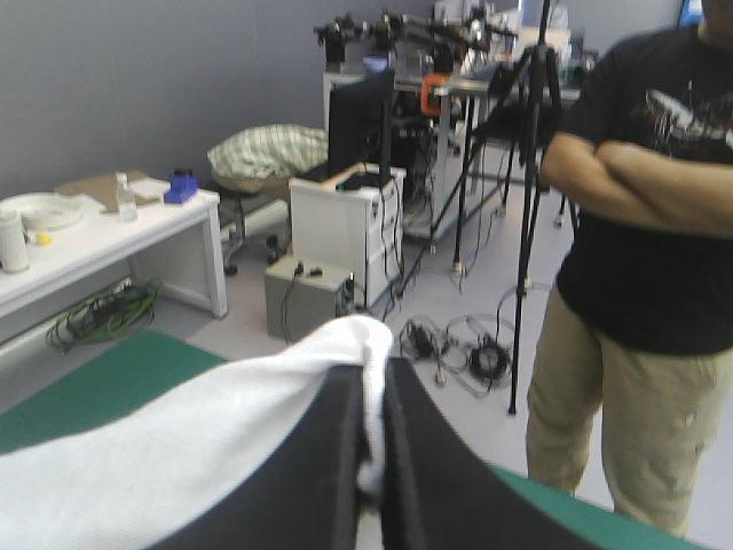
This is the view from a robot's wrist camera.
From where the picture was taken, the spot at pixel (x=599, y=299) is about 1.027 meters away.
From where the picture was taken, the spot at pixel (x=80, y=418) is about 0.897 meters away.
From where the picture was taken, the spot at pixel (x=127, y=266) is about 2.668 meters away.
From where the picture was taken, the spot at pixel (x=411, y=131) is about 3.118 meters away.
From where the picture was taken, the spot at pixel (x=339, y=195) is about 2.326 meters away.
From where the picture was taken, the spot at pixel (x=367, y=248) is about 2.384 meters away.
